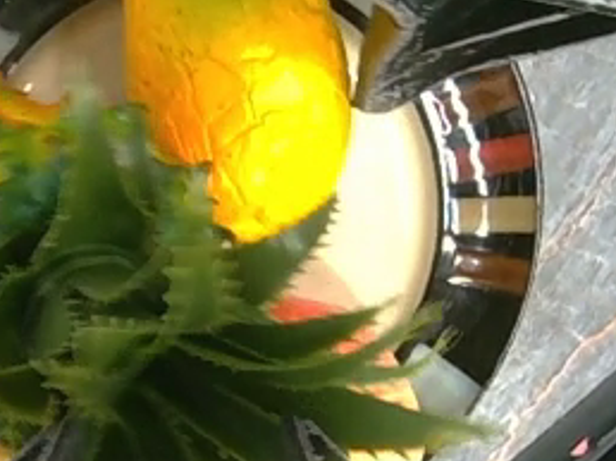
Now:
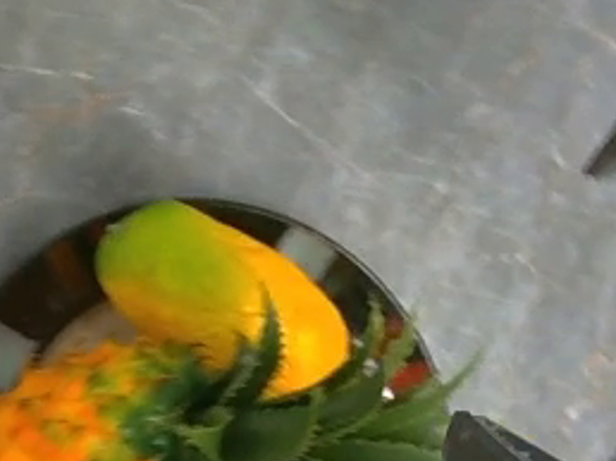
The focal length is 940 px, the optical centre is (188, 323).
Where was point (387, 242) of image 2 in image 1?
out of view
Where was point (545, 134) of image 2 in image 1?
out of view
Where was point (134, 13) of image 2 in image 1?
out of view
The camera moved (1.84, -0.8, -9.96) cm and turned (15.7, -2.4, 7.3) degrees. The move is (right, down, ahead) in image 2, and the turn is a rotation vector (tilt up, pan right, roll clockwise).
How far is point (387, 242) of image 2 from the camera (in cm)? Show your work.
In image 1: out of view, so can't triangulate
Depth by eye ≈ 44.2 cm
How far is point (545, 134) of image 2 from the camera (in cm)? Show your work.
In image 1: out of view, so can't triangulate
Depth by eye ≈ 46.0 cm
